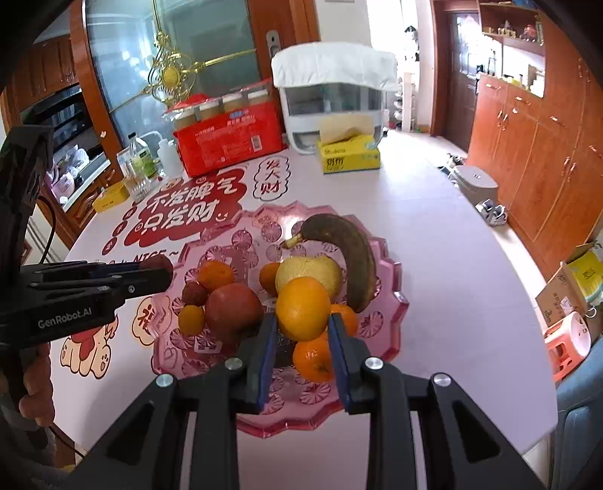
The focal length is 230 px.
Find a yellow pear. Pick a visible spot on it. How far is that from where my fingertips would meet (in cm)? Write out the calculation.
Where the fingertips would meet: at (304, 323), depth ≈ 12.9 cm
Yellow pear: at (317, 270), depth ≈ 22.4 cm
Forward = object depth - fingertip depth = 22.4 - 12.9 = 9.5 cm
Right of the fingertips ≈ 1.3 cm
Down from the fingertips ≈ -2.6 cm
Total distance = √(forward² + right² + down²) = √(9.5² + 1.3² + (-2.6)²) = 9.9 cm
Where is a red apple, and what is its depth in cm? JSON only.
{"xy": [232, 307], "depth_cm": 22.1}
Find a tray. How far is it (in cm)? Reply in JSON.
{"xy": [388, 302], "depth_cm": 20.7}
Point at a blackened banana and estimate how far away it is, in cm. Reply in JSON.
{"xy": [351, 249], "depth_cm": 23.5}
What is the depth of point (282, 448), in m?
0.175
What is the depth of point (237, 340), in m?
0.226
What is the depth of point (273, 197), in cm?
45.1
